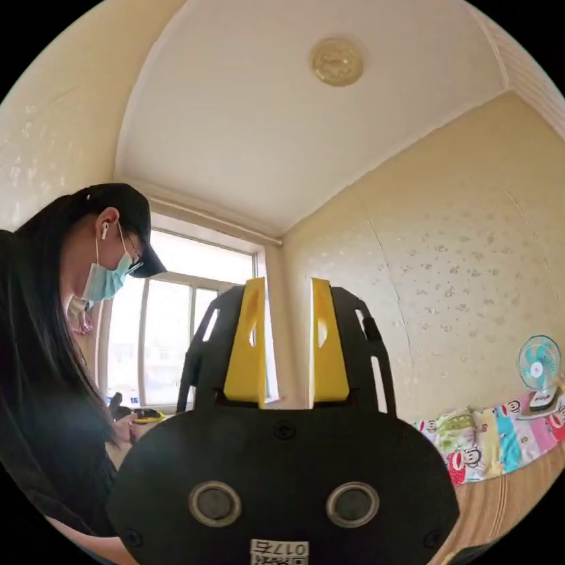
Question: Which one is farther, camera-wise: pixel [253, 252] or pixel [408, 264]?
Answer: Pixel [253, 252]

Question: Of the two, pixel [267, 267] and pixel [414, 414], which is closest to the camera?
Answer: Pixel [414, 414]

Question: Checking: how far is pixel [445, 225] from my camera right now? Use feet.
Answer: 3.5 feet

